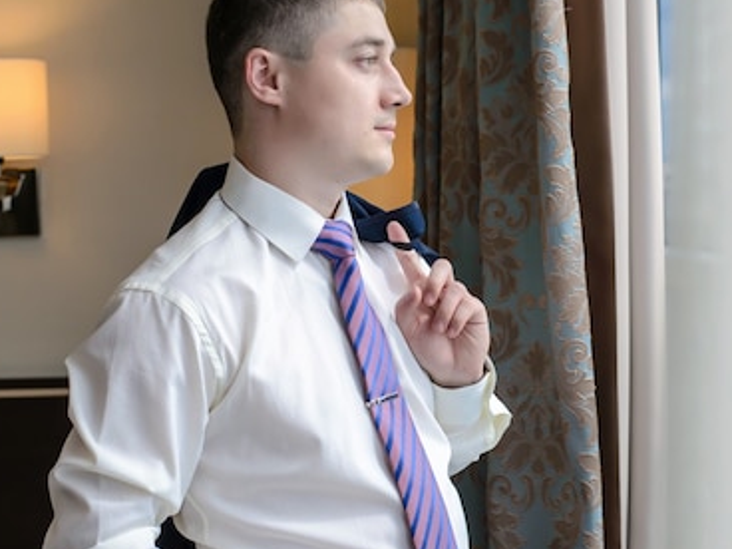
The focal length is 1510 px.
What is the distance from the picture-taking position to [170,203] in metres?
3.52

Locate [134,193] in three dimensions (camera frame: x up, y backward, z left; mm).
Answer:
(186, -3502, 533)

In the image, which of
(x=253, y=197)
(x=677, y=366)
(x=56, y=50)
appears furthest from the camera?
(x=56, y=50)

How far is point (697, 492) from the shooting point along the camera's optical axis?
2.03 m

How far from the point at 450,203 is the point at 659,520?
2.23 feet

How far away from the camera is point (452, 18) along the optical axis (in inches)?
102

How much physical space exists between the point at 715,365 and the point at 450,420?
43cm

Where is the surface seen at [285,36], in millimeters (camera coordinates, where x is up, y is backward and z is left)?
(251, -1599, 85)

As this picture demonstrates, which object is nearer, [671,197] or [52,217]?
[671,197]

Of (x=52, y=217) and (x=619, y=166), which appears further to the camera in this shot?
(x=52, y=217)

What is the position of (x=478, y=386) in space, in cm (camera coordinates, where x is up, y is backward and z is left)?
(-13, -170, -13)

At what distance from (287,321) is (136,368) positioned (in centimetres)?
19

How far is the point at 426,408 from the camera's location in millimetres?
1658

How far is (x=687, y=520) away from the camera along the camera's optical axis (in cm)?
207

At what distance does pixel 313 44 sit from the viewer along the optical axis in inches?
62.8

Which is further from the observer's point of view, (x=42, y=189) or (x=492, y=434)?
(x=42, y=189)

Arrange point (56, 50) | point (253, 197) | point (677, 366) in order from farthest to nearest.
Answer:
point (56, 50)
point (677, 366)
point (253, 197)

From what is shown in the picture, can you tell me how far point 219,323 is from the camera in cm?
148

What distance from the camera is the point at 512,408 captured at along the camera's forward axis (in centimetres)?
237

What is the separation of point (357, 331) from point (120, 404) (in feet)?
0.92

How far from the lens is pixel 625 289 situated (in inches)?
87.7

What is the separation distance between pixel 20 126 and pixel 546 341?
1.47 m

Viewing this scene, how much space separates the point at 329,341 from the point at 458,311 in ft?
0.47
